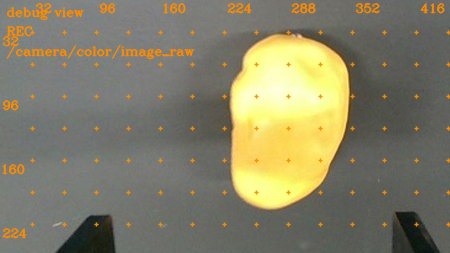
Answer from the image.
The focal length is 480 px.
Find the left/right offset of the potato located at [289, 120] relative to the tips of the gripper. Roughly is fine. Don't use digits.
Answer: twelve millimetres right
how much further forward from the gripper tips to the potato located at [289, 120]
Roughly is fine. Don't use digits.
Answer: fifty-eight millimetres
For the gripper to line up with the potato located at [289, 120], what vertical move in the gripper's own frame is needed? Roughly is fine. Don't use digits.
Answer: thirty-one millimetres up
